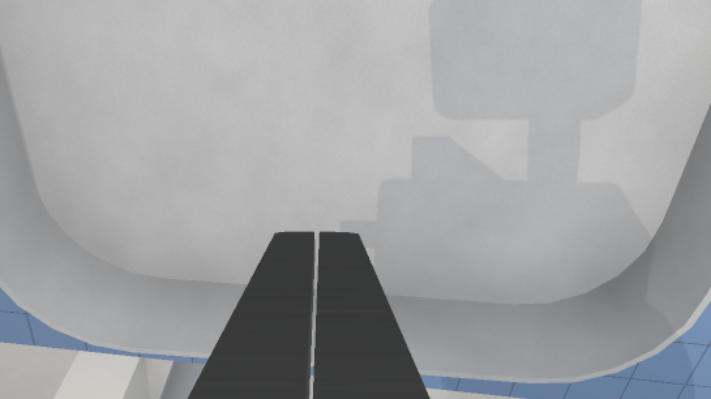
[request] Depth of the tray seen at (367, 114) from the viewer, in mm? Roughly is fine. Number only.
[reply] 257
[request] How far is point (412, 50) from me, looking through this camera, in mm? Roughly is fine. Number only.
[reply] 242
[request] How far apart, point to point, are point (478, 107) and the tray seen at (367, 114), in mm? Roughly is fine. Number only.
[reply] 44
